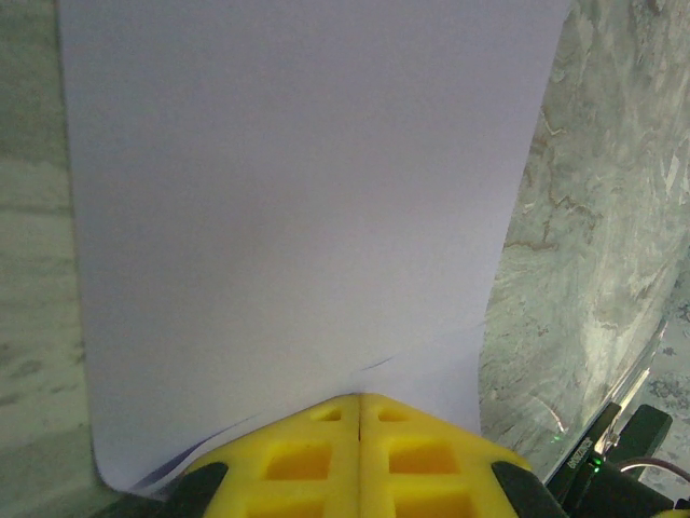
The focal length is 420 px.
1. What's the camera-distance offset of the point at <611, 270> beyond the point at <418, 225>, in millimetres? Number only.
138
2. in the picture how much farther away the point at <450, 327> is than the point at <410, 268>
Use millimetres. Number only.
22
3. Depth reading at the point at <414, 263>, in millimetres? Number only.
93
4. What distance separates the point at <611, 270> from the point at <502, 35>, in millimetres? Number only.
185
